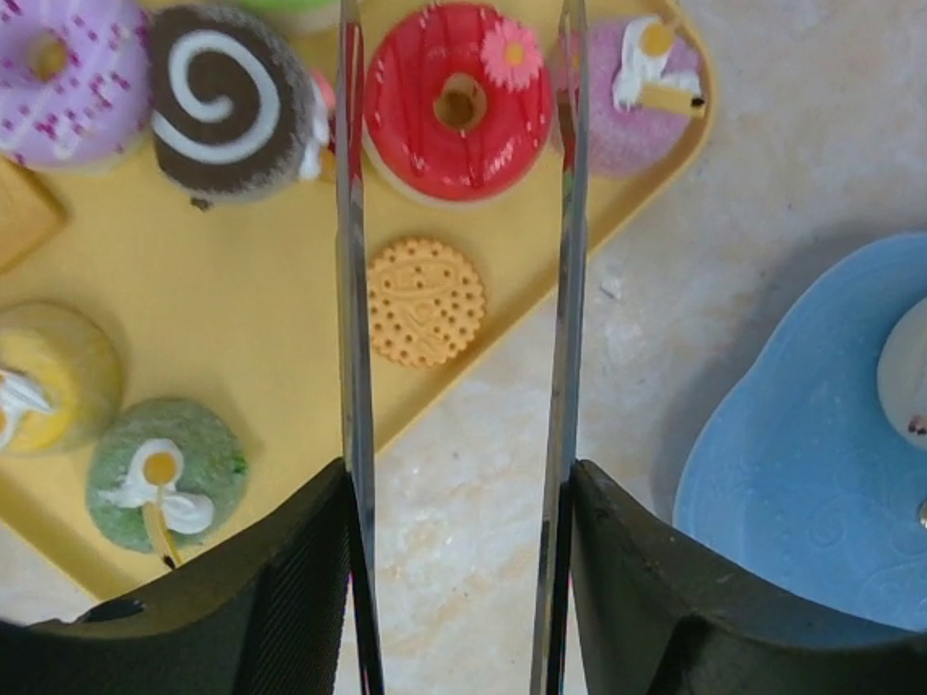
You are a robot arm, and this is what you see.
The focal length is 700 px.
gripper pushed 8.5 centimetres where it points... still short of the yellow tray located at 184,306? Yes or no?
Yes.
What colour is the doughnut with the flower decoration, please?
The doughnut with the flower is red.
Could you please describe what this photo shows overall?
A two-fingered gripper is seen from above, reaching over a yellow tray of toy-like sweets, including doughnut shapes, a biscuit and round pieces with white decorations. On the right is part of a blue dish or tray with a round white object in it. Everything rests on a pale, mottled surface.
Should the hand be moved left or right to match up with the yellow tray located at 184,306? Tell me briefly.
Left, I think.
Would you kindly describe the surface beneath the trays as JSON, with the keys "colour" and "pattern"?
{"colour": "pale beige and grey", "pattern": "mottled, stone-like"}
